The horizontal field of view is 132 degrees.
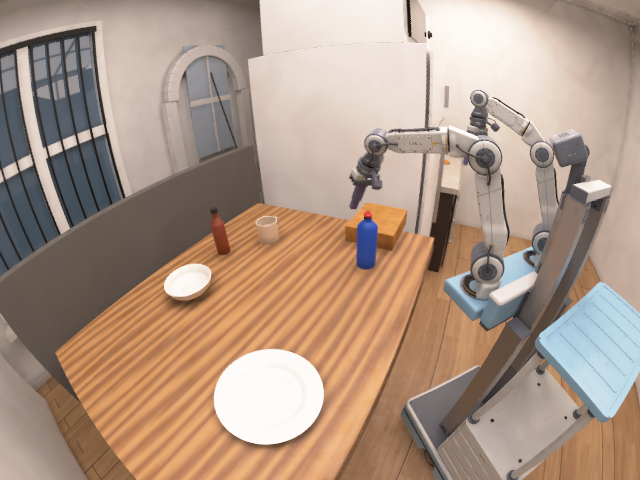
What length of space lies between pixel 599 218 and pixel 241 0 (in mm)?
3853

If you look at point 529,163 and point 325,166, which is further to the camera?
point 529,163

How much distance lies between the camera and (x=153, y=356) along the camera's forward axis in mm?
658

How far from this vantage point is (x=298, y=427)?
1.615 feet

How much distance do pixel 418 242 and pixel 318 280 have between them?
46.1cm

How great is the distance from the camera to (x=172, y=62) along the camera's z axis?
6.694ft

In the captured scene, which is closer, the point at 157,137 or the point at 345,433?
the point at 345,433

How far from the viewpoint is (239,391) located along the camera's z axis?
57.9cm

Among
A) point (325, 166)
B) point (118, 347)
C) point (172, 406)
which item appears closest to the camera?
point (172, 406)

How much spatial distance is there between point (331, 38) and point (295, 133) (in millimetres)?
578

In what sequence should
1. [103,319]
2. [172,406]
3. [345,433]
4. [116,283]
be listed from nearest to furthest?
[345,433]
[172,406]
[103,319]
[116,283]

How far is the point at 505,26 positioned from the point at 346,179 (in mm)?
2675

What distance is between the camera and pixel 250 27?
2710mm

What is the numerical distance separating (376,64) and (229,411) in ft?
4.668

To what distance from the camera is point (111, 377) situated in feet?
1.884

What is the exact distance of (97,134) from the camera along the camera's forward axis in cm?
156.6

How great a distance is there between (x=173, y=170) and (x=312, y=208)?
167.1 cm

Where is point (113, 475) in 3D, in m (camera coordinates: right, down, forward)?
(-1.266, 1.444, 0.921)

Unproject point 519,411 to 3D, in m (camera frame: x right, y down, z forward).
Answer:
(0.802, 0.689, 0.766)

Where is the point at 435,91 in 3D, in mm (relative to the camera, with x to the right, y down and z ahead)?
(571, -735, 1163)

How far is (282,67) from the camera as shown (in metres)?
1.326

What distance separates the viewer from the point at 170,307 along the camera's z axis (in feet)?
2.738
